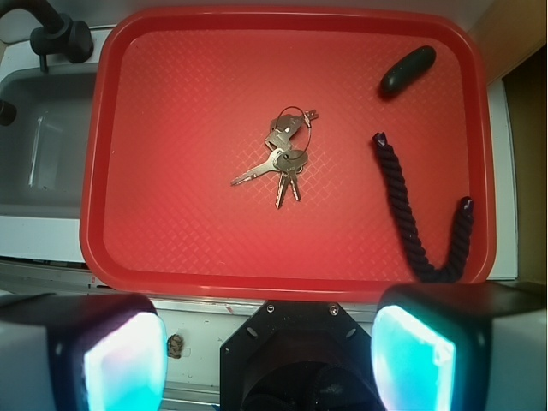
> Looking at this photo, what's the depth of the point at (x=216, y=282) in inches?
Somewhere near 10.8 in.
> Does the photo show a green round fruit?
No.
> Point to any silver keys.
(x=282, y=157)
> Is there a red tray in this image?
Yes.
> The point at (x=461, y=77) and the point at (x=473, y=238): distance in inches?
Just about 7.1 in.
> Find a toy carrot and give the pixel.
I don't see the toy carrot anywhere in the frame.
